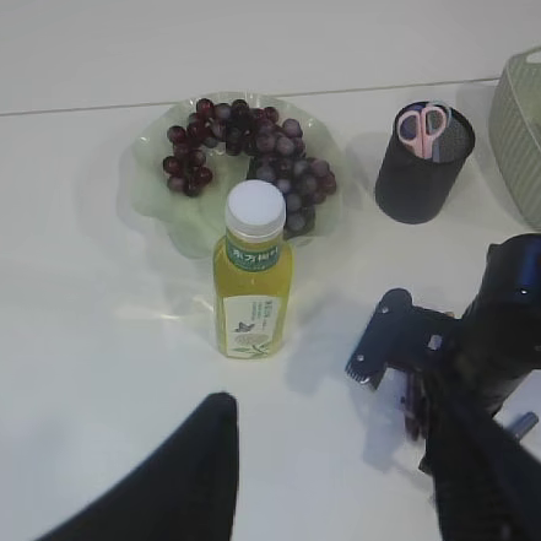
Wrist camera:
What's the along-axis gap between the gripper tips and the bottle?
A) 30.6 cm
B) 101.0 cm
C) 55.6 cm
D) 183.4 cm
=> A
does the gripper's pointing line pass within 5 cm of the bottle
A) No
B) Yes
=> A
